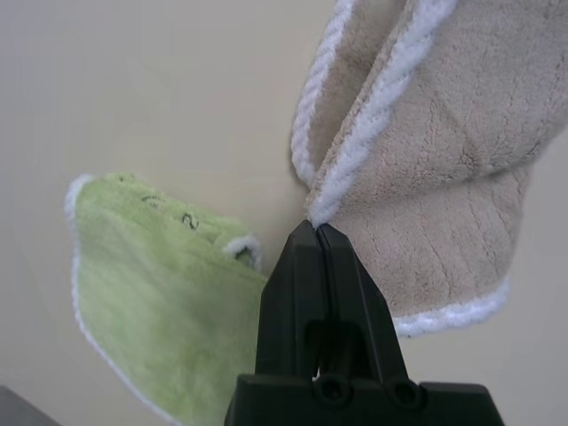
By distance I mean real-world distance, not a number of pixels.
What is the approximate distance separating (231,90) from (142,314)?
0.151 meters

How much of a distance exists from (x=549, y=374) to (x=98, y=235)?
0.269m

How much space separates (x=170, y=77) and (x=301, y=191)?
0.108 m

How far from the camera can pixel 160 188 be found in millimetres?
242

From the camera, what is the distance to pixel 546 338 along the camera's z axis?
188 millimetres

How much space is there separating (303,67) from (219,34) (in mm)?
54

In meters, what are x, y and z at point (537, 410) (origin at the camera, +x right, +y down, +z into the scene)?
(0.148, 0.115, 0.203)

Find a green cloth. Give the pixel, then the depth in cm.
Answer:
[161, 294], 20.8 cm

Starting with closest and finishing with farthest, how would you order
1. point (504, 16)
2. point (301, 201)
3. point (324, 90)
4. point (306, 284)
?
point (306, 284) < point (504, 16) < point (324, 90) < point (301, 201)

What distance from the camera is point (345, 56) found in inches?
6.52

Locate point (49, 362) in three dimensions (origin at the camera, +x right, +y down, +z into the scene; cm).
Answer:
(-24.1, 15.3, 35.6)

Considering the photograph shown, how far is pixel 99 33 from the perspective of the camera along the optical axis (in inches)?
8.80

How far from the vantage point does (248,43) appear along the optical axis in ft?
0.642

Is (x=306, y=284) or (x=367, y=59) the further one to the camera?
(x=367, y=59)

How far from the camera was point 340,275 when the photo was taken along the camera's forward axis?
95 mm

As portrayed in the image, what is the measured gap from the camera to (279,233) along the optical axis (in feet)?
0.734

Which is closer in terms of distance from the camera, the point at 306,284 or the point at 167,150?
the point at 306,284

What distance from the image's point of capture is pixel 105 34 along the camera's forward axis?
0.223m
